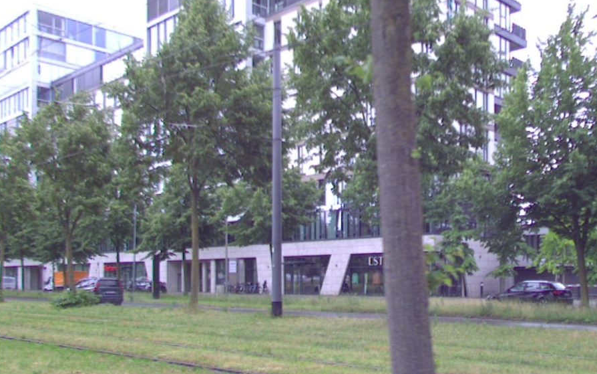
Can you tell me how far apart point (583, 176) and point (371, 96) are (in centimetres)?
2307

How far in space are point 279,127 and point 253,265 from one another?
44.9 meters

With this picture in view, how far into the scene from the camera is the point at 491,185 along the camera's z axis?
26101 millimetres

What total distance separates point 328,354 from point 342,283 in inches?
1727

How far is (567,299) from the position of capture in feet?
85.9

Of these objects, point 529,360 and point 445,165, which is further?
point 445,165

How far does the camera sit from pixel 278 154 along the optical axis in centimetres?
2748

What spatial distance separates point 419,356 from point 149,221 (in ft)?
138

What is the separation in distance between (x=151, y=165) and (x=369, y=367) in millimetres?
19697

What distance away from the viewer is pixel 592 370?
28.8 ft

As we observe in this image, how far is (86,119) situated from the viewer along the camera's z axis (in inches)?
1289

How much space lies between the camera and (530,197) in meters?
25.6

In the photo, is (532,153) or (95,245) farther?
(95,245)

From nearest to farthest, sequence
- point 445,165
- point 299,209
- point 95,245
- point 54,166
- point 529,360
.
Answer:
point 529,360
point 445,165
point 54,166
point 299,209
point 95,245

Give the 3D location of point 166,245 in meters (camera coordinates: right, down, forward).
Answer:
(-8.56, 3.81, 45.56)

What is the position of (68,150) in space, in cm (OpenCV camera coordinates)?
(-998, -143, 3147)

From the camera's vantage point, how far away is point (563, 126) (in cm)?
2297

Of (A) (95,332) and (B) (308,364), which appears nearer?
(B) (308,364)

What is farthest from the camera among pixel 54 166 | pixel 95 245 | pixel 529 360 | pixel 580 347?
pixel 95 245

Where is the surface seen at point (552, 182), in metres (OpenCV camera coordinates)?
(10.76, -0.26, 27.22)

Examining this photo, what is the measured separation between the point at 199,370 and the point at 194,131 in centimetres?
1719

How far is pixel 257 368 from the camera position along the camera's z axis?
384 inches

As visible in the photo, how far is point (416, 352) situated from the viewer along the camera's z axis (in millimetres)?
11345
